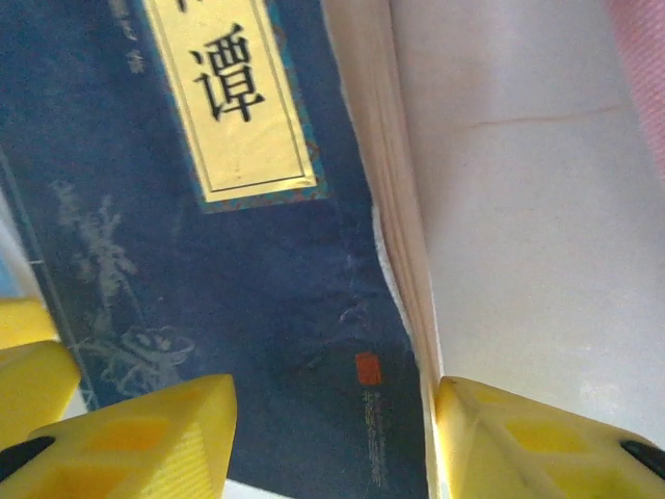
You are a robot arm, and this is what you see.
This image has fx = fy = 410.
Depth reading at the bare table at (541,209)? 8.3 cm
Give me the direct distance from the small red seal at (368,368) to the surface at (83,89). 10.1 cm
Range to the surface at (449,222)? 9.0 cm
Along the viewing direction, how far away is the small red seal at (368,368)? 9.6 cm
Now find how far the yellow title label at (234,93) is from the bare table at (541,209). 6.9 cm
Tell me how far into the scene the yellow title label at (234,93) sits, measured from the camera. 8.7 cm
How far is the surface at (451,278) located from the surface at (449,222)? 1.3 cm
How far from the camera would you say the surface at (451,278) is? 9.3 cm
